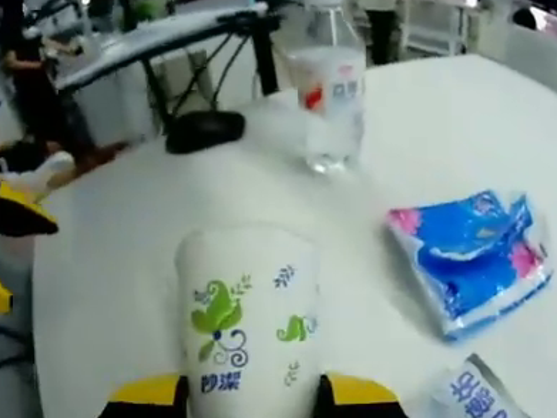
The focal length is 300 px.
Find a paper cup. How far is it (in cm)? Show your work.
Pixel: (247, 277)
Edges: (180, 328), (317, 323)
Span in pixels = √((317 - 180)² + (328 - 323)²) = 137 px
Actual span ≈ 5.4 cm
Distance from the camera = focal length · actual span / span in pixels = 300 · 5.4 / 137 = 11.8 cm
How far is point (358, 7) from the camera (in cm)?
253.7
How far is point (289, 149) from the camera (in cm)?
31.0
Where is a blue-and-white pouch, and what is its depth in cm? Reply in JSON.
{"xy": [477, 253], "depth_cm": 15.3}
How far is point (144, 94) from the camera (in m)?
1.331
